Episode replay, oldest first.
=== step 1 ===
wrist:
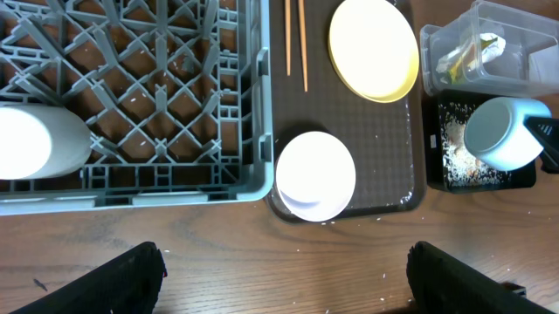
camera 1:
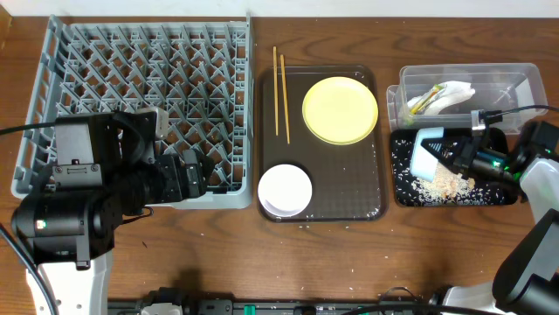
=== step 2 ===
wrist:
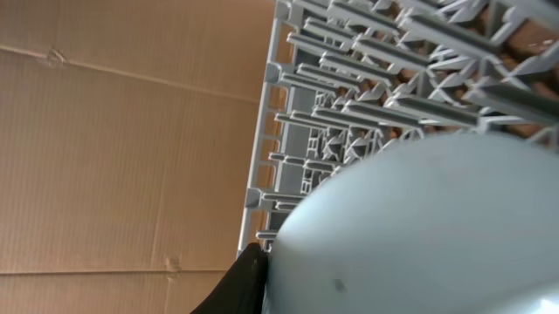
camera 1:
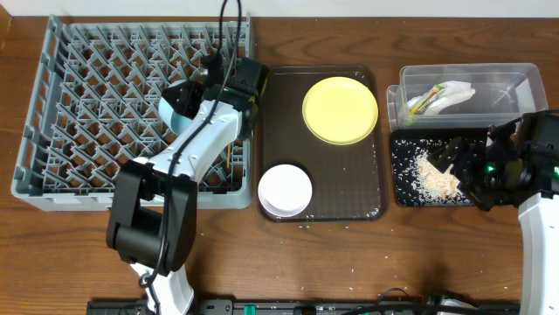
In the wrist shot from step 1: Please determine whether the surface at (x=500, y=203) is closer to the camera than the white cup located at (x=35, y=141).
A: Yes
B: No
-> B
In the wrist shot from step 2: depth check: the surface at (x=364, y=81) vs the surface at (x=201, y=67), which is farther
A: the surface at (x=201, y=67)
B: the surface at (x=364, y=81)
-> A
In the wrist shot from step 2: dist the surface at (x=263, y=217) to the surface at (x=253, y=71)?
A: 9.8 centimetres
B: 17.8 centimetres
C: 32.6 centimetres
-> C
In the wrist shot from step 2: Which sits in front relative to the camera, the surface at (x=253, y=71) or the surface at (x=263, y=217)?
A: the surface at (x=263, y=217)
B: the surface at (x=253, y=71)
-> A
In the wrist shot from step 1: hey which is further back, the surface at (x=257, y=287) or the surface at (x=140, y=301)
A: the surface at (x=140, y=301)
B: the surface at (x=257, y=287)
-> B
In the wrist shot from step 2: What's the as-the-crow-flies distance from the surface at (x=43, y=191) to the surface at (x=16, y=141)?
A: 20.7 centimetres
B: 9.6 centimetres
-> B
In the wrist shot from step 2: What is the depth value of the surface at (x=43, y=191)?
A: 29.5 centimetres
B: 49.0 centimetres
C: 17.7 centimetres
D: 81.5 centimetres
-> B
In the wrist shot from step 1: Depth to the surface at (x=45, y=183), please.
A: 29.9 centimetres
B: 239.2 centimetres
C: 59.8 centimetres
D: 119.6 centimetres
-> A
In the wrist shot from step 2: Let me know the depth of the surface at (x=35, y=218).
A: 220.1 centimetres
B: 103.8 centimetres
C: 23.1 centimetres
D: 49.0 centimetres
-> D
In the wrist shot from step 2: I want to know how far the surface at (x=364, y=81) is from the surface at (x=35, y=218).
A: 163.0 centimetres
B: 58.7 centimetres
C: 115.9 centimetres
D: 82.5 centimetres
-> B
